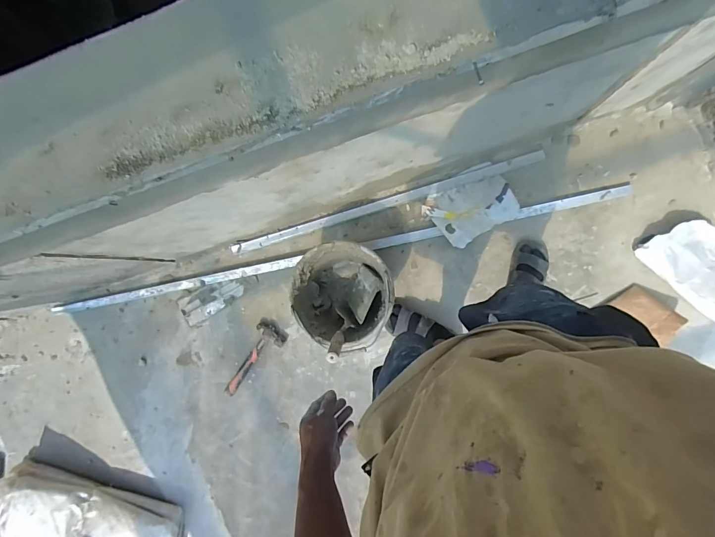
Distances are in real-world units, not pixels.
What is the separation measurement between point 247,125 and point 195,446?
118.8cm

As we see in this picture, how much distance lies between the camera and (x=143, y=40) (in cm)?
52.4

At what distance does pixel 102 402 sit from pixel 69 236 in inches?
35.84

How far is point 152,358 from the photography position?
1297 mm

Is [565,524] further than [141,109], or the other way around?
[141,109]

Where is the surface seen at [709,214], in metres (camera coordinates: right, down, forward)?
(1.020, -0.155, 1.105)

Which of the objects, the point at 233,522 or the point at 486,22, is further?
the point at 233,522

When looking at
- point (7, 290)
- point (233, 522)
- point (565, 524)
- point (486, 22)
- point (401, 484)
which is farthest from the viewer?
point (233, 522)

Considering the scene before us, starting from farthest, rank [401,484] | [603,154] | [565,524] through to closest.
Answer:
[603,154] > [401,484] > [565,524]

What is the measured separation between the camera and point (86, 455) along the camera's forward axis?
129.8 cm

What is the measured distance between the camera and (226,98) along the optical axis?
0.496 metres

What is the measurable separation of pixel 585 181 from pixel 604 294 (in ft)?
1.130

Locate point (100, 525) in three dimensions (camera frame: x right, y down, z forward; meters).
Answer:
(-0.806, 0.806, 1.200)

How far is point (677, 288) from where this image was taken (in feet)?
3.495

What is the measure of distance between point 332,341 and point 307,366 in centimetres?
28.9

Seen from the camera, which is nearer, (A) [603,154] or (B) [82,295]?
(A) [603,154]

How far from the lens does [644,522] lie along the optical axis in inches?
6.37

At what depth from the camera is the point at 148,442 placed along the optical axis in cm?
129.2

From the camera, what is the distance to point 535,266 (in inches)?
44.56

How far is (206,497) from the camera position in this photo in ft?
4.208

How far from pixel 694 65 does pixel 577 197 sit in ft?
1.262

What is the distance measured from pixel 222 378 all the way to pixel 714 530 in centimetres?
130.8

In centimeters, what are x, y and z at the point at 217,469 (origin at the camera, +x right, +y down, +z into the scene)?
(-46.1, 66.4, 125.9)
